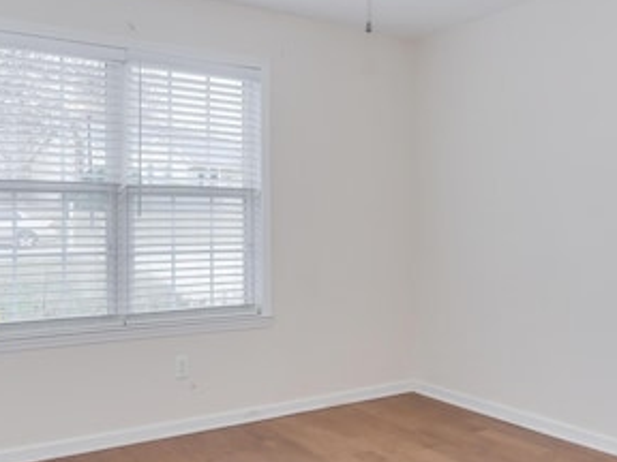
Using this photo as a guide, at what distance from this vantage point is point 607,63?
11.7ft

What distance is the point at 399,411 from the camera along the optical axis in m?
4.40

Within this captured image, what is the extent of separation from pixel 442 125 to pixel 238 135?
4.58 ft

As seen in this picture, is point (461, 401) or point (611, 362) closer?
point (611, 362)

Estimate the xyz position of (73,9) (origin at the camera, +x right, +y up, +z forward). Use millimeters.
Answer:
(-1197, 1143, 3707)

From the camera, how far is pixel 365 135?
4711mm

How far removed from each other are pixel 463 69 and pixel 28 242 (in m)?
2.79

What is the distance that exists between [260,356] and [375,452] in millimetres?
988

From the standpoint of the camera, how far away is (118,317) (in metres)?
3.87

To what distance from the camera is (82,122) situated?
3.74m

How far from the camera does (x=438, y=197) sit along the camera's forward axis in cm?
471

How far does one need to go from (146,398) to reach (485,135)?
254cm

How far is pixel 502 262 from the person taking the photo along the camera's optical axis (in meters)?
4.20

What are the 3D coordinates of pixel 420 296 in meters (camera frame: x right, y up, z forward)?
(0.79, -0.46, 4.86)

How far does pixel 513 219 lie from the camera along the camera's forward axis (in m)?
4.13

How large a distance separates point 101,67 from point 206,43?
0.63m

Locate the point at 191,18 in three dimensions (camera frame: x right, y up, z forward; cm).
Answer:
(-66, 122, 405)

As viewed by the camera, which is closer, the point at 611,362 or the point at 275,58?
the point at 611,362

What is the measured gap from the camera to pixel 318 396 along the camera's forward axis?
4497 millimetres

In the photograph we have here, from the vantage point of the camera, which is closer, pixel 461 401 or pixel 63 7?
pixel 63 7

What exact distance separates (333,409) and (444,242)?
1.31 metres
